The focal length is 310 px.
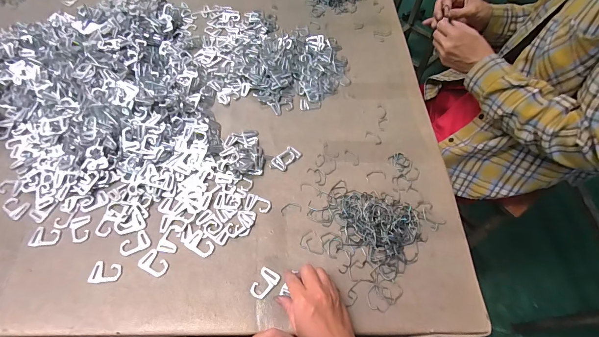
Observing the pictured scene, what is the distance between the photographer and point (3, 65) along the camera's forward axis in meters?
0.65

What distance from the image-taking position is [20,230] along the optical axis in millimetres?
481

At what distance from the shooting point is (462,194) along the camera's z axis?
0.70 metres

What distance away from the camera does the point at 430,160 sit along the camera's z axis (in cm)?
55.7

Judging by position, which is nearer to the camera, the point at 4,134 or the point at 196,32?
the point at 4,134

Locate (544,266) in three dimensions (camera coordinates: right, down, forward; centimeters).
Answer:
(106.1, 42.4, 133.4)

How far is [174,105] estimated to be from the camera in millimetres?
581

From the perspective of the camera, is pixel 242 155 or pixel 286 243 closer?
pixel 286 243

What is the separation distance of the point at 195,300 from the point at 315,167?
0.922 ft

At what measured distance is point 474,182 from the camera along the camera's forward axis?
26.51 inches

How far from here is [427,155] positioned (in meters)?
0.56

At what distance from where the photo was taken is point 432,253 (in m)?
0.47

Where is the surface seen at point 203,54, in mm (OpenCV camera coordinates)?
(-223, -265, 712)

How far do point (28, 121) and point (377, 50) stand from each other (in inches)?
29.30

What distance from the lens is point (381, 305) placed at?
16.88 inches

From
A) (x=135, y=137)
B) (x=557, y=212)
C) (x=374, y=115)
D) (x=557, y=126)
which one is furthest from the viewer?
(x=557, y=212)

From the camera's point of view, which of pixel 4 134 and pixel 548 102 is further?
pixel 4 134

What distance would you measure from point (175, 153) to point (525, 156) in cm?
65.7

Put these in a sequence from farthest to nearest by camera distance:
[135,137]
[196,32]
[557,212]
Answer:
1. [557,212]
2. [196,32]
3. [135,137]

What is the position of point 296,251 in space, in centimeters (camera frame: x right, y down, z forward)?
(-0.5, 12.6, 46.9)

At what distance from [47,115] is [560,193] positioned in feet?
5.96

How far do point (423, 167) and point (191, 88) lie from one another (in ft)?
1.57

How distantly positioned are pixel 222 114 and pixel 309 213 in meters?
0.28
